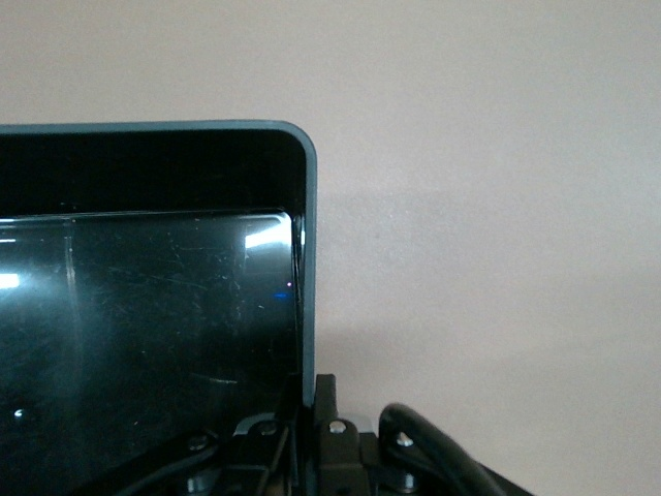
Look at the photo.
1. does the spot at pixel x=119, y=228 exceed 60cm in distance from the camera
nope
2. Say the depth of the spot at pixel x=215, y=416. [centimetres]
22.4
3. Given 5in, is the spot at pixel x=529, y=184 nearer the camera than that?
nope
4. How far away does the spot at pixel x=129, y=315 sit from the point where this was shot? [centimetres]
22.5
